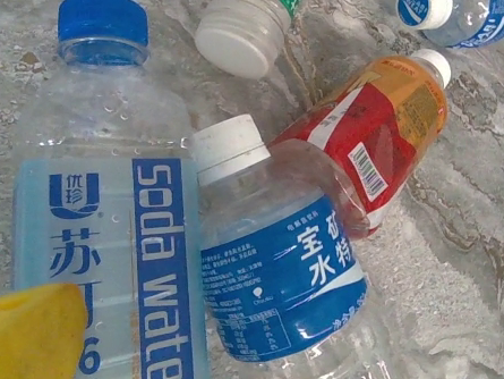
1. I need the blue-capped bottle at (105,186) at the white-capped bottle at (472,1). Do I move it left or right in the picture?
Right.
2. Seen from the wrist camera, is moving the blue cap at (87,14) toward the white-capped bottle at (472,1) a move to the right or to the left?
Right.
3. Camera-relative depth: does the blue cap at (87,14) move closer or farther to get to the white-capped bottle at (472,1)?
Farther.
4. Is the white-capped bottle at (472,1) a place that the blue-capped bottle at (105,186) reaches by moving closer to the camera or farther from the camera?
Farther.
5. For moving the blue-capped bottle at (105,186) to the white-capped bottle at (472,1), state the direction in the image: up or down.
Up.
